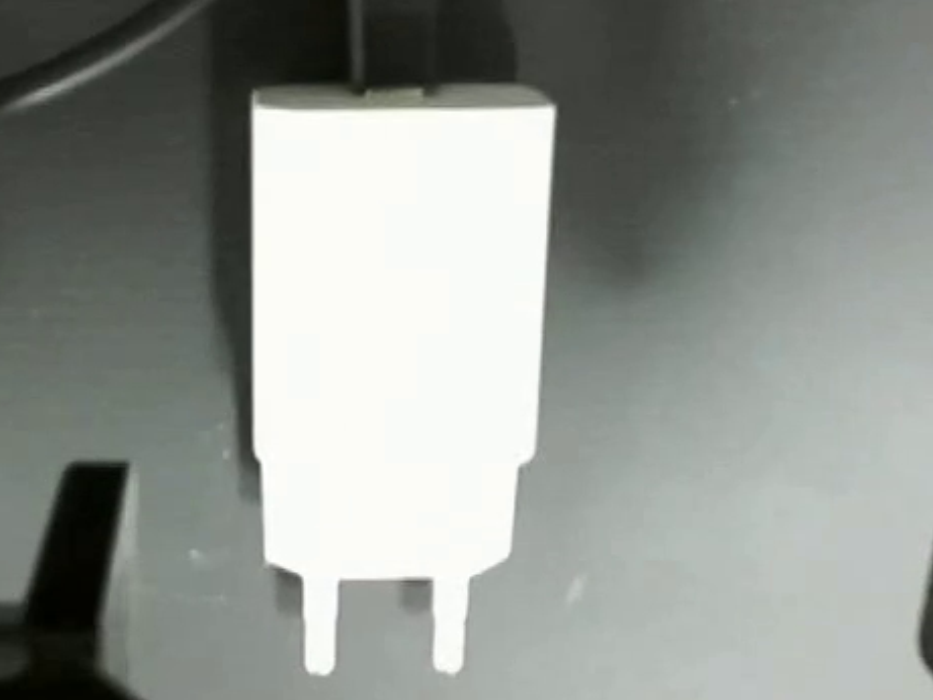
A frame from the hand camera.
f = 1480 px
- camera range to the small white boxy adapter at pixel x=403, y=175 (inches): 7.4
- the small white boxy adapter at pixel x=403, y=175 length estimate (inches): 2.7
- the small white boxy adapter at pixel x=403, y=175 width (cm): 3.8
